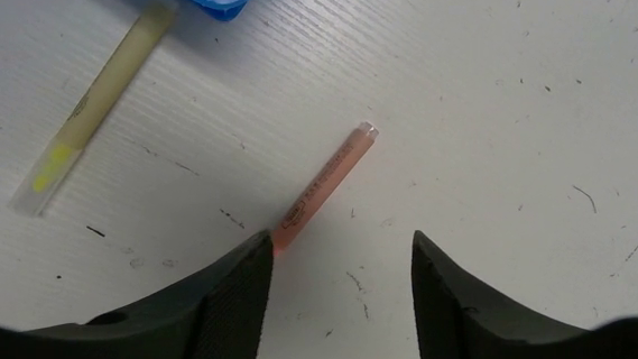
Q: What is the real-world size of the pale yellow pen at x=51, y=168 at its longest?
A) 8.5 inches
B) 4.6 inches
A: B
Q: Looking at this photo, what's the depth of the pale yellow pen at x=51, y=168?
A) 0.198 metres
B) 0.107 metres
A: A
